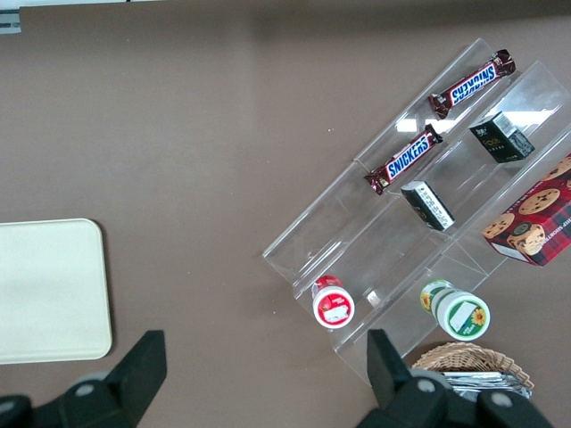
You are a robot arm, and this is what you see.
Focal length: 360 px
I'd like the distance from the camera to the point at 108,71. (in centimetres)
60.0 cm.
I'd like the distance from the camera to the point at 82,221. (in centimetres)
61.3 cm.
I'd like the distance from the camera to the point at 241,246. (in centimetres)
62.5 cm.
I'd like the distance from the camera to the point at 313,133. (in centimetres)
61.3 cm.
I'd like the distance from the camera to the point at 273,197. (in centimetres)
61.9 cm.
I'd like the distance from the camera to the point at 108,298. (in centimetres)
62.9 cm.
